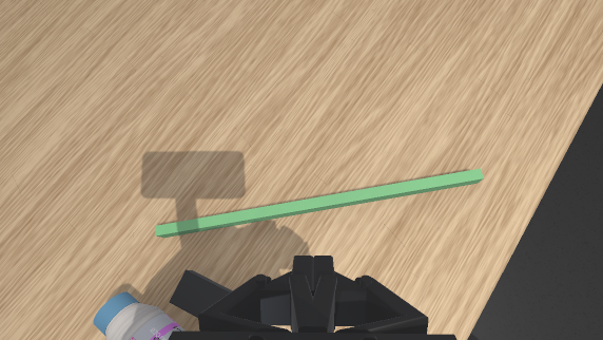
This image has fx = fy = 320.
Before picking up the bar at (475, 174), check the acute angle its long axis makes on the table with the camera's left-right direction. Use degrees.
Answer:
8
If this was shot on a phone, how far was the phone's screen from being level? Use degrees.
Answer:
21
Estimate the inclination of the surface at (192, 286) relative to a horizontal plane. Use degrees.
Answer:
0
